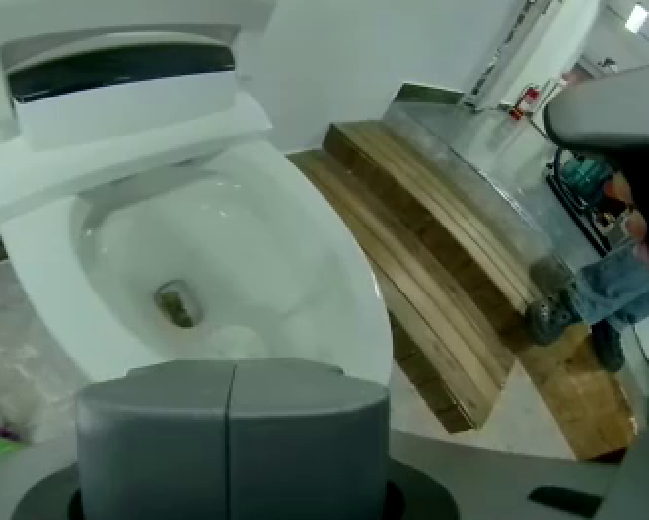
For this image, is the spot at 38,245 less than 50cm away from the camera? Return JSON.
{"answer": true}

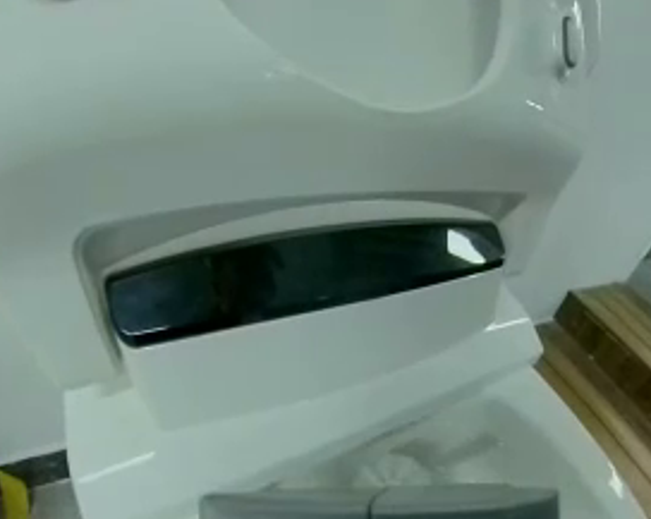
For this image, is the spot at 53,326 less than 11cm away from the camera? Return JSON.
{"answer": false}

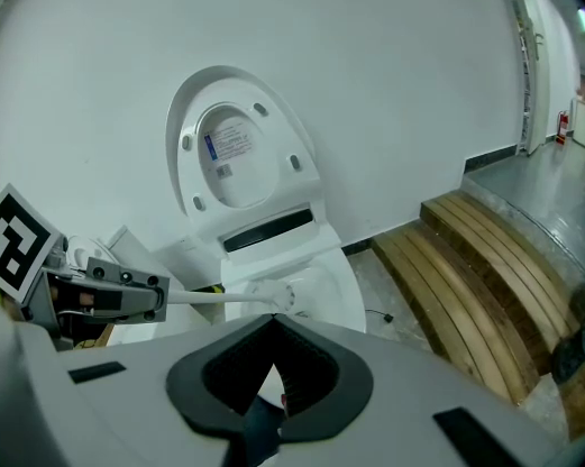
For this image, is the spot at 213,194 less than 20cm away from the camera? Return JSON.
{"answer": false}

